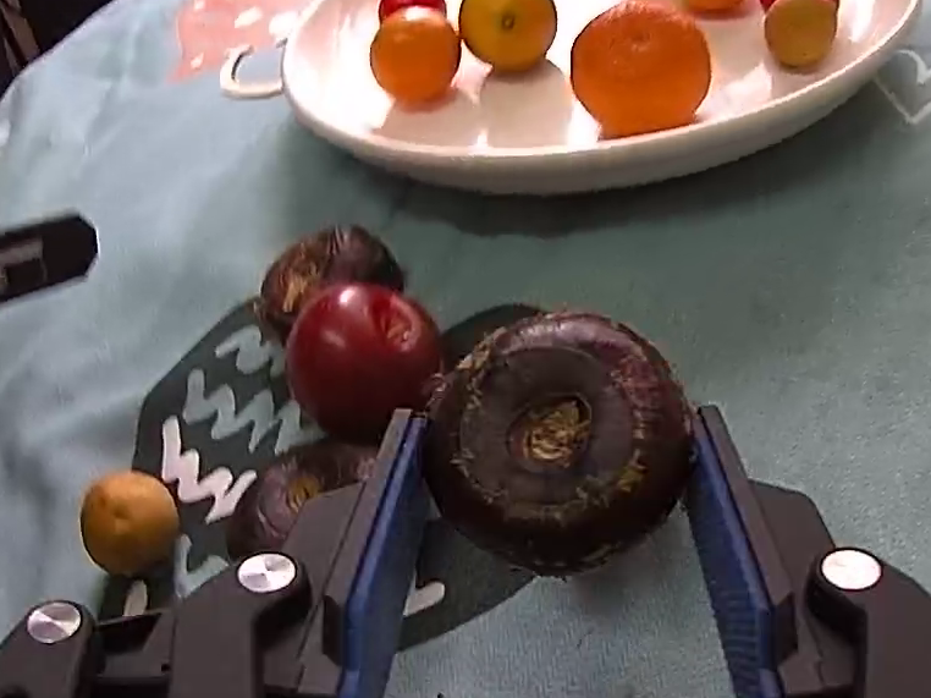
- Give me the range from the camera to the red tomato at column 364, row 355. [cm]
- 16.7 cm
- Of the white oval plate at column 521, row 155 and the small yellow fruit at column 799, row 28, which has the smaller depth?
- The white oval plate
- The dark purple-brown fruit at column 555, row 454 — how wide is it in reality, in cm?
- 4.1 cm
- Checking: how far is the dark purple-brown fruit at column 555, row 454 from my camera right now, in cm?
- 10.7 cm
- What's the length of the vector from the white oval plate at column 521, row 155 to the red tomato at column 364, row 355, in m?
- 0.067 m
